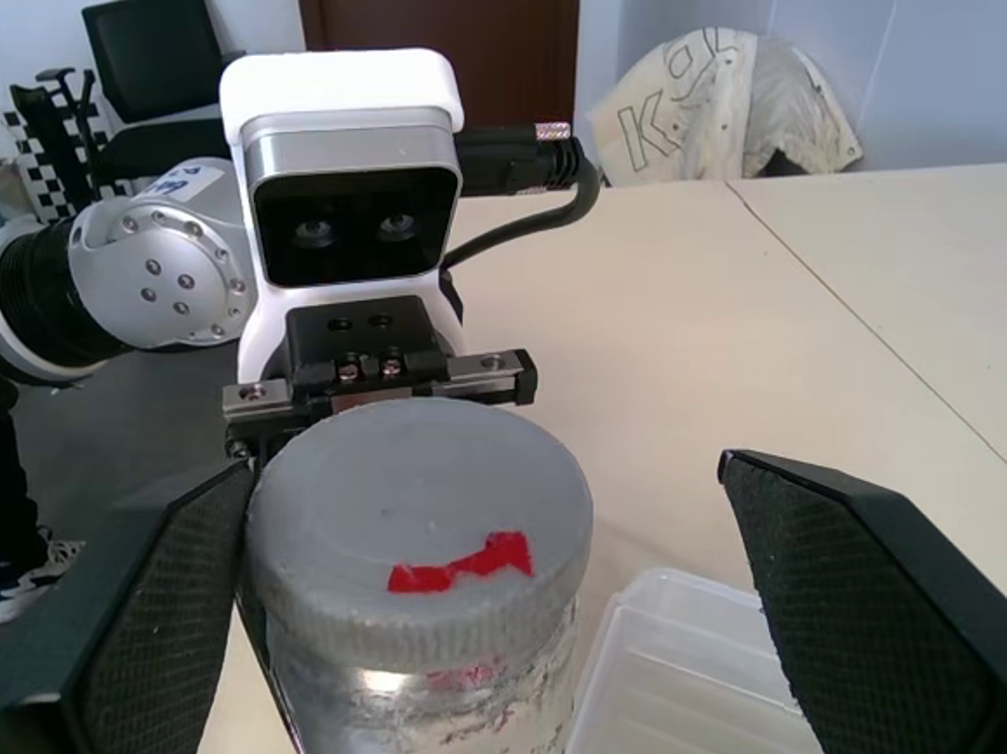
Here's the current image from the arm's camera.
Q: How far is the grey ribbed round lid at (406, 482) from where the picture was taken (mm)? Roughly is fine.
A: The distance from the camera to the grey ribbed round lid at (406, 482) is 94 mm.
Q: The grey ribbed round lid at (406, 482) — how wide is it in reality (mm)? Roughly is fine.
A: The true width of the grey ribbed round lid at (406, 482) is 44 mm.
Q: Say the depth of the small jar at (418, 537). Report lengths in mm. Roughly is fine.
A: The depth of the small jar at (418, 537) is 84 mm.
